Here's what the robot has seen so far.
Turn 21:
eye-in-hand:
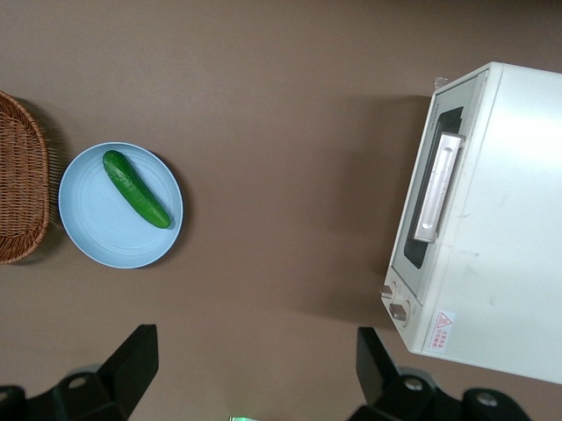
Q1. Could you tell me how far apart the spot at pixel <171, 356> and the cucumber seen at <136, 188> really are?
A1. 34.1 centimetres

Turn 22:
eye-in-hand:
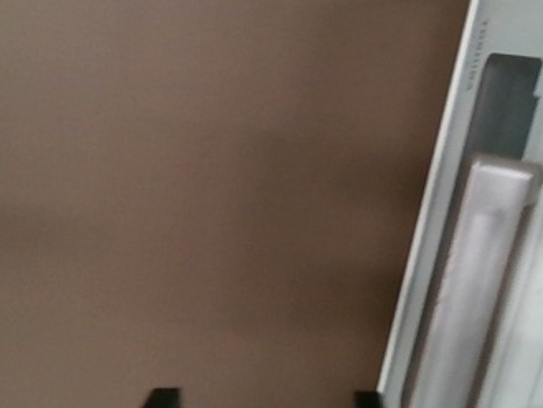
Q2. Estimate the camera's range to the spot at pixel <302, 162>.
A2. 43.0 centimetres

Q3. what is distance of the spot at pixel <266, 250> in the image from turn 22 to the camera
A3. 44.7 centimetres

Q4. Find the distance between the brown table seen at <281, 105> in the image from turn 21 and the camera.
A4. 58.1 centimetres

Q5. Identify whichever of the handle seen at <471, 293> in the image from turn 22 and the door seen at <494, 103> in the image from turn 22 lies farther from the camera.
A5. the door

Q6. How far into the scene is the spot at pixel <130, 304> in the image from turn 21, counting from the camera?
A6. 65.3 centimetres

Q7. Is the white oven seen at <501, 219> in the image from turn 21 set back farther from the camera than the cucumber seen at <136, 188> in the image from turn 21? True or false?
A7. false

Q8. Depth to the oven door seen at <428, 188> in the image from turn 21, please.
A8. 40.5 centimetres

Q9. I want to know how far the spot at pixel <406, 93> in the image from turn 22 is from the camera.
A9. 41.8 centimetres

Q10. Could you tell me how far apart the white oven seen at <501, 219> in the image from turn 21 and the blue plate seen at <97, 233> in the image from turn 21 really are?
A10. 64.2 centimetres

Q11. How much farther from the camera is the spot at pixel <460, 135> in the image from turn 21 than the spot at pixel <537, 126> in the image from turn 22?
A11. 14.5 centimetres

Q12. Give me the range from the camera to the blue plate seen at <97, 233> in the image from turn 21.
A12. 62.2 centimetres

